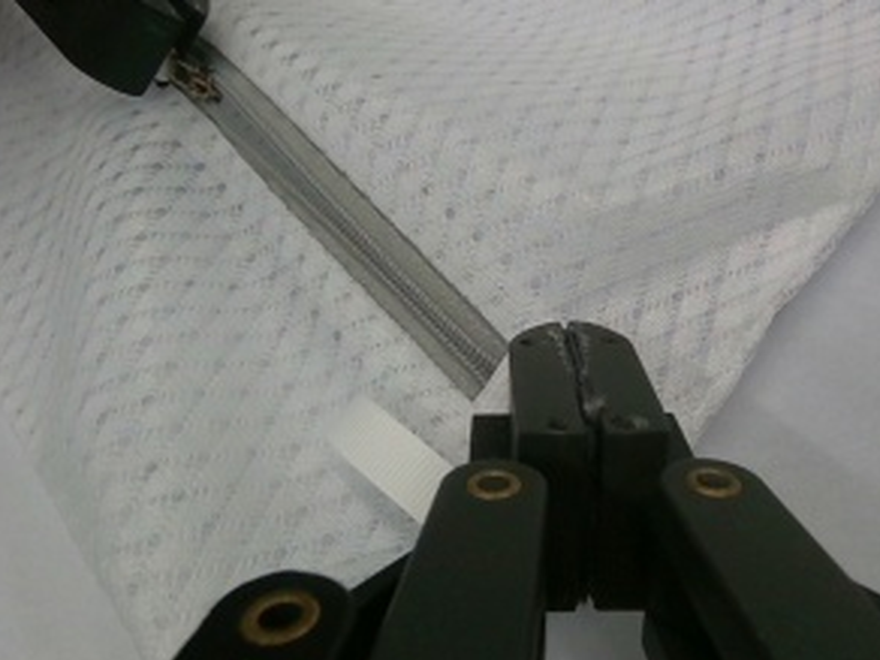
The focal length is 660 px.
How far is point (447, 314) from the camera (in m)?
0.116
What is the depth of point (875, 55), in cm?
13.5
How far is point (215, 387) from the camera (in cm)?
11.8
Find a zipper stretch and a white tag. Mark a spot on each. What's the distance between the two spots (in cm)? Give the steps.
Zipper stretch: pixel (360, 236), depth ≈ 13.2 cm
White tag: pixel (375, 444), depth ≈ 10.1 cm
Gap across the image ≈ 4.0 cm
Depth gap = 13.2 - 10.1 = 3.1 cm
Total distance = sqrt(gap across the image^2 + depth gap^2) = sqrt(4.0^2 + 3.1^2) = 5.1 cm
